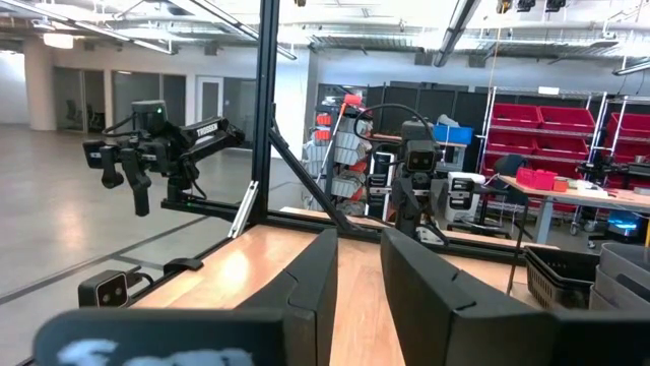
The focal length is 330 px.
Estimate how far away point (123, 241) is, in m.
2.543
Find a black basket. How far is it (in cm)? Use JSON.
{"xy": [556, 276], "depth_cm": 39.7}
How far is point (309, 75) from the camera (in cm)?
478.3
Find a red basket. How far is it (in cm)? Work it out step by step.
Position in the image: (563, 118)
Edges: (543, 118), (594, 121)
Apparent size = sqrt((594 - 543)**2 + (121 - 118)**2) = 51 px
Physical size ~ 53.4 cm
Depth = focal length * physical size / apparent size = 330 * 53.4 / 51 = 345.5 cm
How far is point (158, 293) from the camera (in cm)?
47.4
